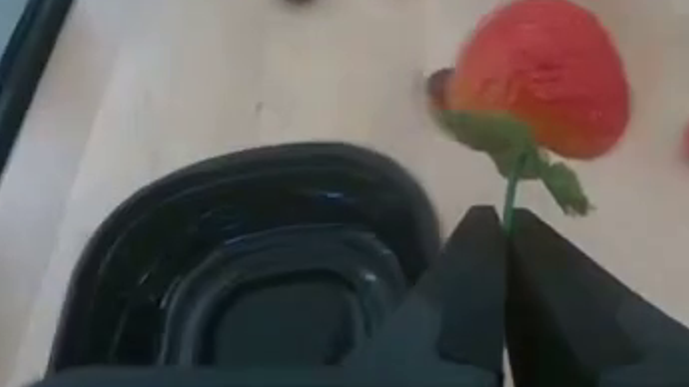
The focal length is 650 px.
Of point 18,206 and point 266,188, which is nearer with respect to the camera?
point 266,188

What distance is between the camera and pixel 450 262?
0.085 metres

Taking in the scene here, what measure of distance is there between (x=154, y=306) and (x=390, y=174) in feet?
0.400

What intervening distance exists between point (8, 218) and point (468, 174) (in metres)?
0.240

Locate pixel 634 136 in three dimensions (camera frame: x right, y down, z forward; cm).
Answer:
(14.4, -2.8, 30.4)

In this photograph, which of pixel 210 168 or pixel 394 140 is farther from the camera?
pixel 394 140

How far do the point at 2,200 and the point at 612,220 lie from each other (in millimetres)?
314

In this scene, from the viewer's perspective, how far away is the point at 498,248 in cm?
9.0

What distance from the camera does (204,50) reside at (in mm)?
394

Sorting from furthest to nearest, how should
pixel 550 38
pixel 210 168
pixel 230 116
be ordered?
pixel 230 116 > pixel 210 168 > pixel 550 38

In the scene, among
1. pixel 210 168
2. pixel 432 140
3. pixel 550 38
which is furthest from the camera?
pixel 432 140

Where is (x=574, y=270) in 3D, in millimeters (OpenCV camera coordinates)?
(29, 10, 81)

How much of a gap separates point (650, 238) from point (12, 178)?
0.332 m

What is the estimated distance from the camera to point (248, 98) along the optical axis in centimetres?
36.9

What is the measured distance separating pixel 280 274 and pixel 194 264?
1.58 inches

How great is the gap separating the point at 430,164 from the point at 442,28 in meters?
0.090

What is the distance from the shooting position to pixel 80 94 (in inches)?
15.65

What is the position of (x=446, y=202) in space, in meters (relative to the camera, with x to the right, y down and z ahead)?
(0.050, 0.004, 0.312)

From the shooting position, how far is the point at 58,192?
367 millimetres

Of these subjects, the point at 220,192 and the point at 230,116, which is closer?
the point at 220,192

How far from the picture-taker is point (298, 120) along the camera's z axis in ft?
1.161

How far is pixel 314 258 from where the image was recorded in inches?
11.84

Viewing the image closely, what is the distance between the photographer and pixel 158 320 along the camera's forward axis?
304mm
